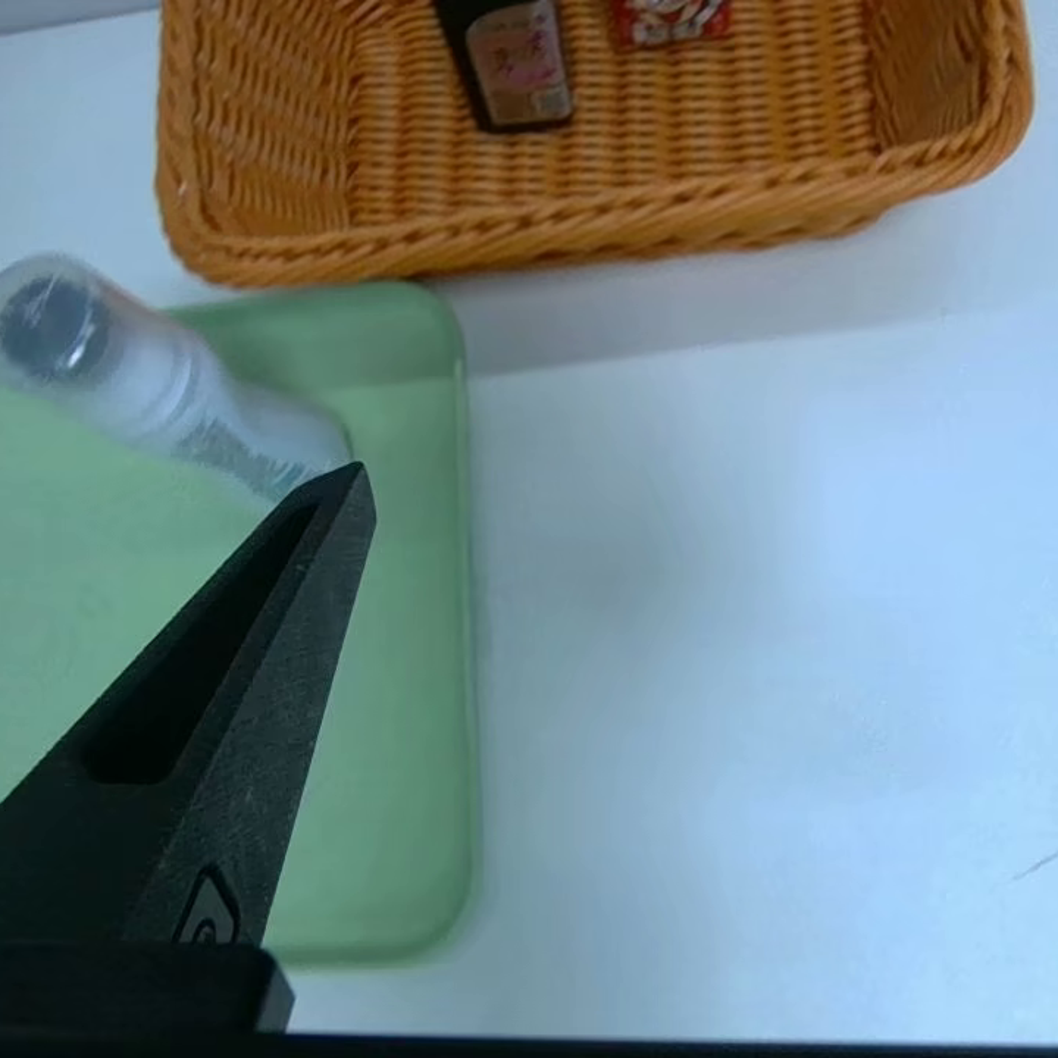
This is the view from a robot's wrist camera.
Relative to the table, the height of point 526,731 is 0.00 meters.
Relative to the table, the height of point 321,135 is 0.03 meters.
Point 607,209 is 0.08 meters above the table.
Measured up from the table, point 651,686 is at 0.00 meters.
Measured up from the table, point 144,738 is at 0.29 meters.
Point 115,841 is 0.30 meters above the table.
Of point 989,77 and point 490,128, point 989,77 is higher.
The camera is 0.36 meters above the table.
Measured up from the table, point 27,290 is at 0.15 meters.
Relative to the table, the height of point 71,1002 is 0.31 meters.
